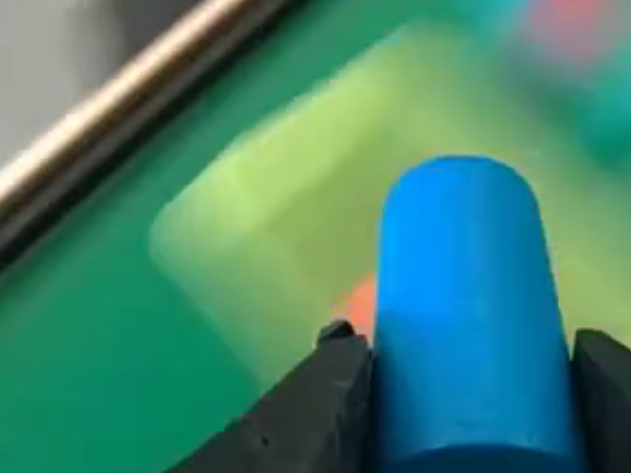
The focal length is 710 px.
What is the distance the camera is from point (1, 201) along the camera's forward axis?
0.360 metres

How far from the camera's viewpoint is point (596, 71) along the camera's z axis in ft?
1.315

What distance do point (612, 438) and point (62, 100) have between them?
4.851 ft

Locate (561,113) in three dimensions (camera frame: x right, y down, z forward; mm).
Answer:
(141, -70, 391)

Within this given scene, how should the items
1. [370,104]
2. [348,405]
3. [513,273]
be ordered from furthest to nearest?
[370,104] > [513,273] > [348,405]

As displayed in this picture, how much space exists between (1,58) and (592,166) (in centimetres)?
137.6

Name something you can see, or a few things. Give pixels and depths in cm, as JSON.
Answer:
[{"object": "blue block", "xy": [462, 355], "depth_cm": 9.1}]

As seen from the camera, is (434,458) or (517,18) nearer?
(434,458)

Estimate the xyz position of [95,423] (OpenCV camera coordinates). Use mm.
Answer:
(-96, 83, 330)

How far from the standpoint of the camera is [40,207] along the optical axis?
36.0cm

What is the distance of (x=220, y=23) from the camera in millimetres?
407

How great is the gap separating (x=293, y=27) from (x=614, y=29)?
0.634 feet

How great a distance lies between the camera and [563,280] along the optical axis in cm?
30.9

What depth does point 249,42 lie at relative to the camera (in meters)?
0.408

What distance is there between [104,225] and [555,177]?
0.237 m

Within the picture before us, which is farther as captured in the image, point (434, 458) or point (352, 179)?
point (352, 179)

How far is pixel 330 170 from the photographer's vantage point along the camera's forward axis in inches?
14.57

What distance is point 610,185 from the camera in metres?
0.376
